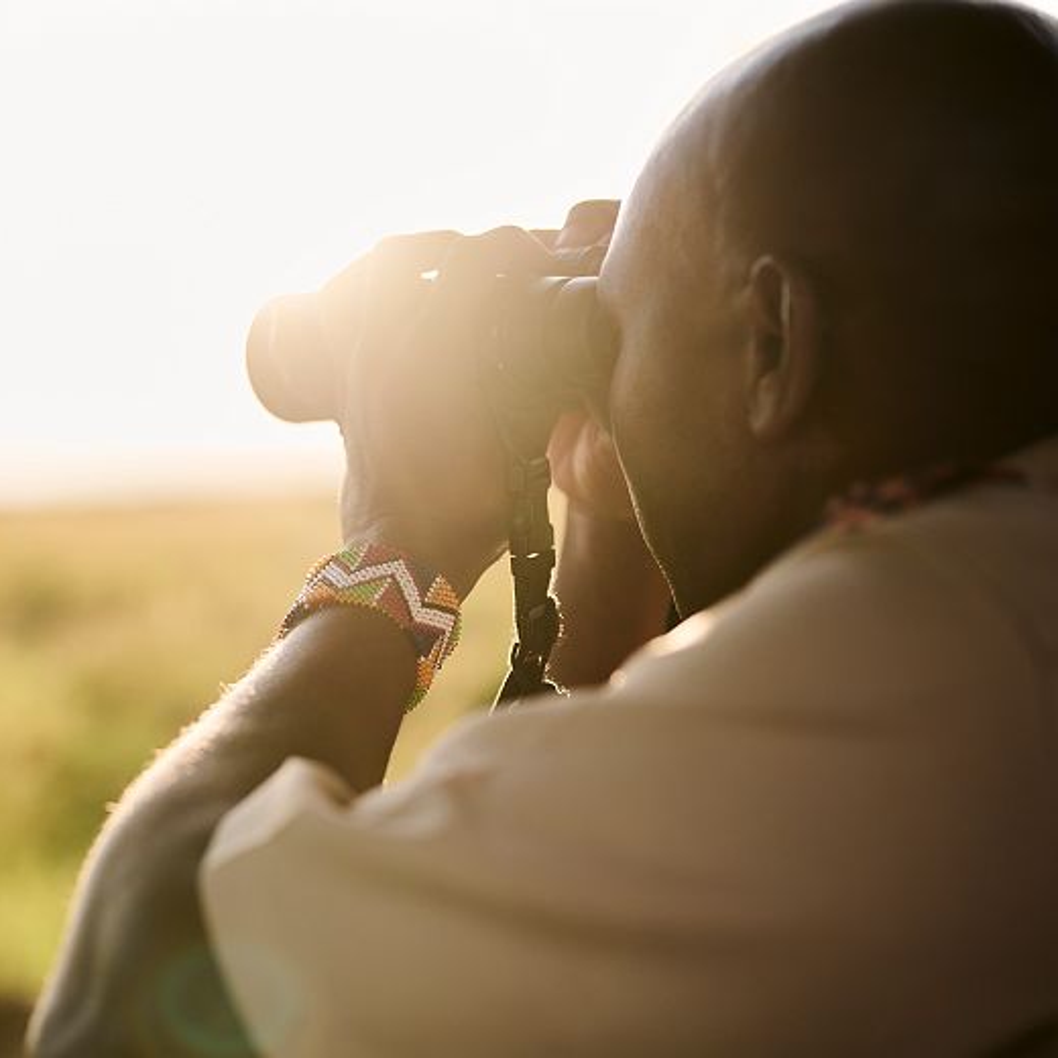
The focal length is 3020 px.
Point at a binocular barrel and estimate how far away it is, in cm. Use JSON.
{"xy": [521, 346], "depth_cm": 122.6}
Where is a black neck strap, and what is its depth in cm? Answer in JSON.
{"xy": [530, 580], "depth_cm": 128.1}
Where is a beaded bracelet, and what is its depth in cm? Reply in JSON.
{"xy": [389, 599], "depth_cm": 123.4}
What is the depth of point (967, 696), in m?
0.946
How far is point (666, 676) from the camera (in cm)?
95.9
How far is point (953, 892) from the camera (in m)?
0.948
